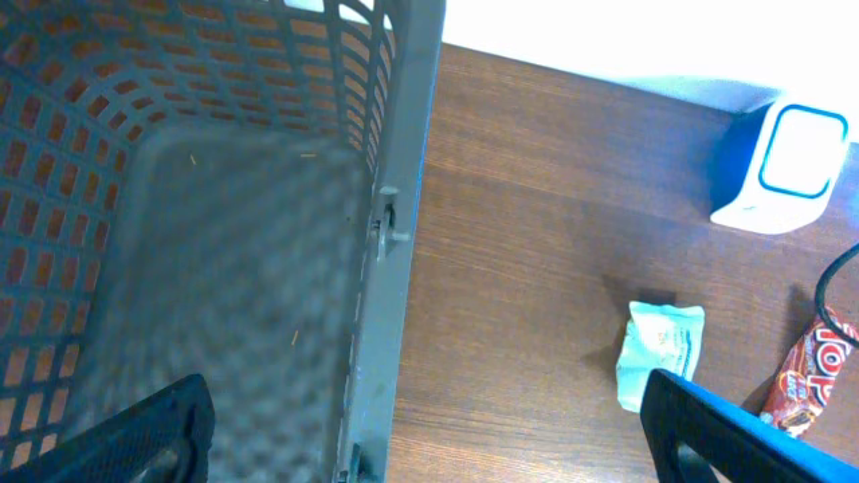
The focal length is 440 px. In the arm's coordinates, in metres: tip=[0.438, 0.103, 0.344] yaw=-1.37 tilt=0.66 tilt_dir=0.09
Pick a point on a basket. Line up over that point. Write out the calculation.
Basket: at (216, 120)
Going straight down, the gripper lands at: (399, 344)
Error right in the image ≈ -0.188 m
Error up in the image ≈ 0.220 m
Image right, in the arm's axes = (cos(yaw), sin(yaw)) = (cos(-1.37), sin(-1.37)) = (0.199, -0.980)
Image up, in the arm's axes = (-sin(yaw), cos(yaw)) = (0.980, 0.199)
Move = error right × image right + error up × image up = -0.188 × (0.199, -0.980) + 0.220 × (0.980, 0.199) = (0.178, 0.228) m
Target = tip + move = (0.438, 0.103) + (0.178, 0.228) = (0.616, 0.331) m
Distance to move = √(0.178² + 0.228²) = 0.289 m
Lined up before moving (within 0.02 m)? 0.289 ≥ 0.02, so no
